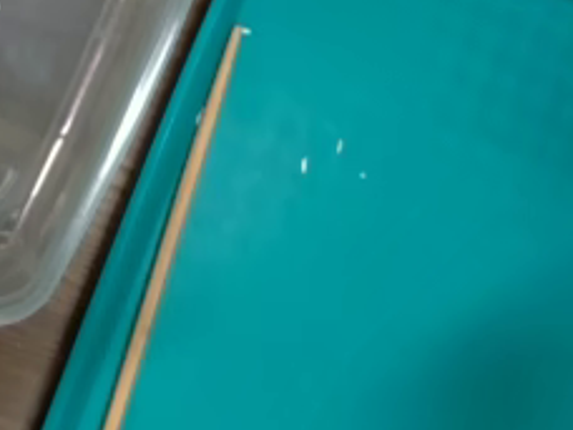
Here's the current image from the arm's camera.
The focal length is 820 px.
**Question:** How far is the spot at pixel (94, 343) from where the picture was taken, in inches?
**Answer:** 13.5 in

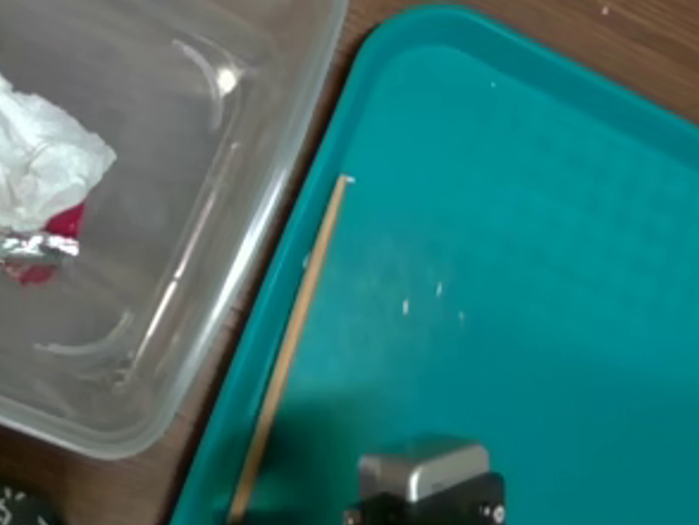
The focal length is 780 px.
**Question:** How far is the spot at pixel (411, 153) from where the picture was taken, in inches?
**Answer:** 15.0 in

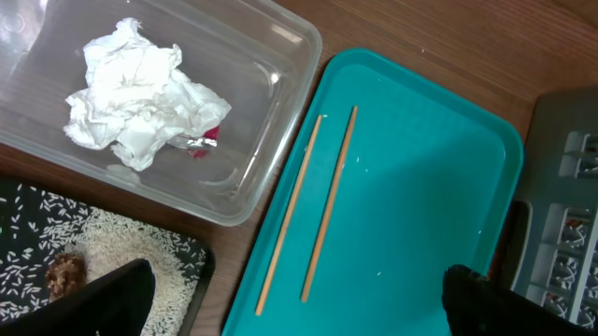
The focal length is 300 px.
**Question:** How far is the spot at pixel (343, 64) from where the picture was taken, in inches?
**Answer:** 14.5 in

